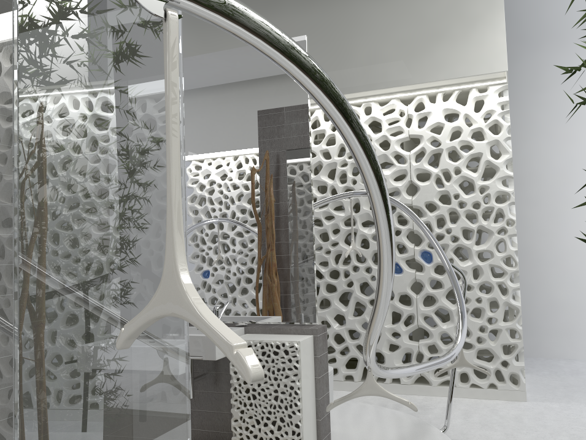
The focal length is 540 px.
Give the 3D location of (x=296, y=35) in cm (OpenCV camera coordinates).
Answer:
(3, -197, 582)

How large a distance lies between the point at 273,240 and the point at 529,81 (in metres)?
5.35

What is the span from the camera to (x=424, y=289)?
5591 mm

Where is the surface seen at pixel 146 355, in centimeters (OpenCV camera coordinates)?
(-51, 47, 188)

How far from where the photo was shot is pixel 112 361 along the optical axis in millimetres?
1725

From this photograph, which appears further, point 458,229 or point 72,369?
point 458,229

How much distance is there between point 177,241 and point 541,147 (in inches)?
293

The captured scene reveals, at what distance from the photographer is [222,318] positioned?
391 cm

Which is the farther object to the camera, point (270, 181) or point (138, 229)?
point (270, 181)

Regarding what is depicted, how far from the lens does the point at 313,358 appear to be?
3493 mm

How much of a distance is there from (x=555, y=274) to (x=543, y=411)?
111 inches

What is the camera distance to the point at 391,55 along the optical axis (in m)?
5.43

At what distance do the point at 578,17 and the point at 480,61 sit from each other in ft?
10.5

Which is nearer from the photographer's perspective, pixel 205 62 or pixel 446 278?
pixel 205 62

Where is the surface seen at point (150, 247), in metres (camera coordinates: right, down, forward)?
(-0.51, 0.10, 1.94)

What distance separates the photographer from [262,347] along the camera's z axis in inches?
144

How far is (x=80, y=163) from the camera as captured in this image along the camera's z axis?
1.64 m

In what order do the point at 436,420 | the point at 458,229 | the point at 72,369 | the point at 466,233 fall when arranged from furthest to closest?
the point at 466,233 → the point at 458,229 → the point at 436,420 → the point at 72,369

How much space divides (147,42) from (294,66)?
111 centimetres

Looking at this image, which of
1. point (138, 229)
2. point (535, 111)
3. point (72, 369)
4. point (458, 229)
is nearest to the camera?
point (72, 369)

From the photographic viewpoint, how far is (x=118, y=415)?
1.74 m

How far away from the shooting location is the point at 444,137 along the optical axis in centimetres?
559

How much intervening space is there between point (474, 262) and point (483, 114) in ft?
4.92
